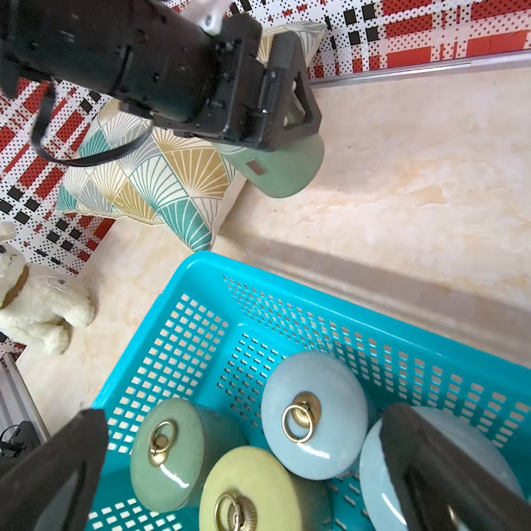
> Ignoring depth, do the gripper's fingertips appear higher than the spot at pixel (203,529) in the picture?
Yes.
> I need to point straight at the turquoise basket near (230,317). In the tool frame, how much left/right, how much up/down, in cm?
Left 1.5 centimeters, then down 14.3 centimeters.
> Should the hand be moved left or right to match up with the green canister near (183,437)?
Left.
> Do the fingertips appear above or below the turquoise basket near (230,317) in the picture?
Below.
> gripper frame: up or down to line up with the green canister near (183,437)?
Down.
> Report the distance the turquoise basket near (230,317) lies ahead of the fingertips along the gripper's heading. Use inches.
Approx. 9.8 inches.
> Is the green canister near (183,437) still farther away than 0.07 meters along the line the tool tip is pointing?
Yes.
